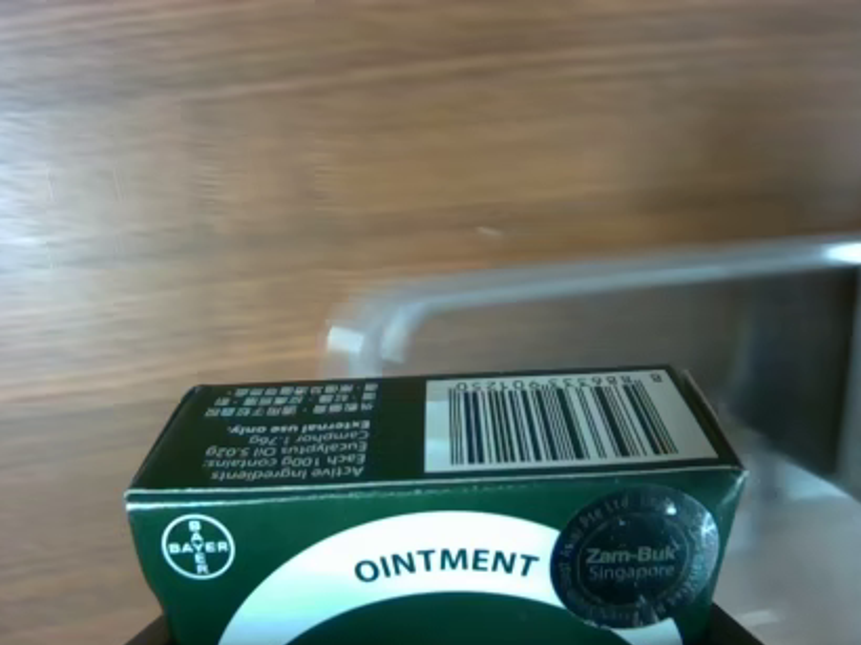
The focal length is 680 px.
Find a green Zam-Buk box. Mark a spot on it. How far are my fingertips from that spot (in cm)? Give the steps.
Where the fingertips would meet: at (445, 621), depth ≈ 9.5 cm
Green Zam-Buk box: at (433, 543), depth ≈ 6.8 cm
Forward = object depth - fingertip depth = 6.8 - 9.5 = -2.7 cm
Right of the fingertips ≈ -0.1 cm
Down from the fingertips ≈ -1.8 cm
Distance = √(forward² + right² + down²) = √((-2.7)² + (-0.1)² + (-1.8)²) = 3.2 cm
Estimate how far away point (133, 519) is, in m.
0.07
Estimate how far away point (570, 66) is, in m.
0.24
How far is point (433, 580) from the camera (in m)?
0.07
